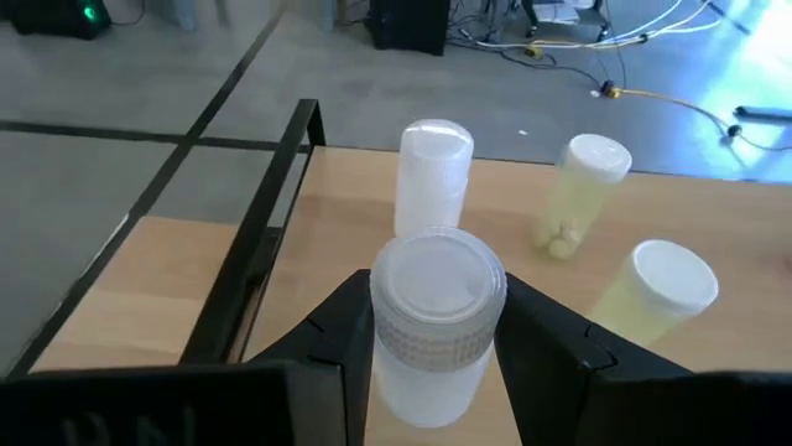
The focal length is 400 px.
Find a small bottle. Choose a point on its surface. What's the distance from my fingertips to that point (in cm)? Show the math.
Where the fingertips would meet: pixel (436, 297), depth ≈ 11.0 cm
Small bottle: pixel (595, 162), depth ≈ 17.0 cm
Ahead = object depth − fingertip depth = 17.0 − 11.0 = 6.0 cm
Right of the fingertips ≈ 7.4 cm
Down from the fingertips ≈ -4.7 cm
Total distance = √(ahead² + right² + down²) = √(6.0² + 7.4² + (-4.7)²) = 10.6 cm
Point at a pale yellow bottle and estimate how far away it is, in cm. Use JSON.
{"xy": [661, 292], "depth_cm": 12.6}
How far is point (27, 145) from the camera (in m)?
1.789
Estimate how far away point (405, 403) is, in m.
0.118
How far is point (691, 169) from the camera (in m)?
1.965
